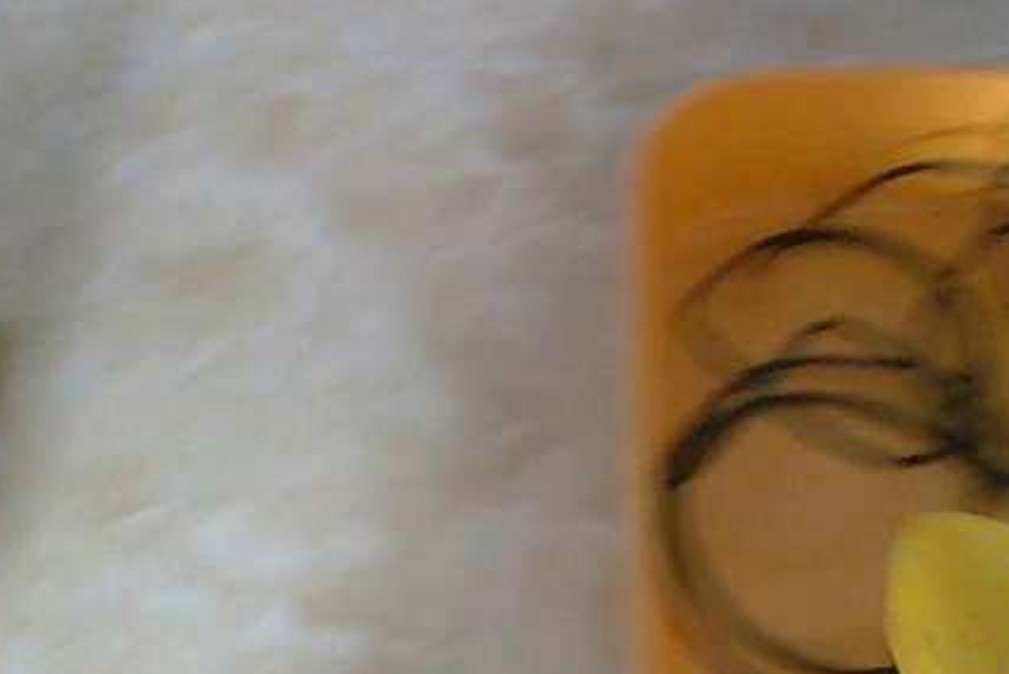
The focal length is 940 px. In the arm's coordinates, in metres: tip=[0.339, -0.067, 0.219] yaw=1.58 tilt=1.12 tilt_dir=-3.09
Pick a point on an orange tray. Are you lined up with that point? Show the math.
Orange tray: pixel (750, 153)
Spot straight below the gripper: below the picture
Error right in the picture ≈ 0.104 m
Error up in the picture ≈ 0.190 m
Picture right, in the arm's axes = (cos(yaw), sin(yaw)) = (cos(1.58), sin(1.58)) = (-0.009, 1.000)
Picture up, in the arm's axes = (-sin(yaw), cos(yaw)) = (-1.000, -0.009)
Move = error right · picture right + error up · picture up = 0.104 · (-0.009, 1.000) + 0.190 · (-1.000, -0.009) = (-0.191, 0.102) m
Goal = tip + move = (0.339, -0.067) + (-0.191, 0.102) = (0.148, 0.035) m
Distance to move = √((-0.191)² + 0.102²) = 0.217 m
Lined up (within 0.02 m)? 0.217 ≥ 0.02, so no
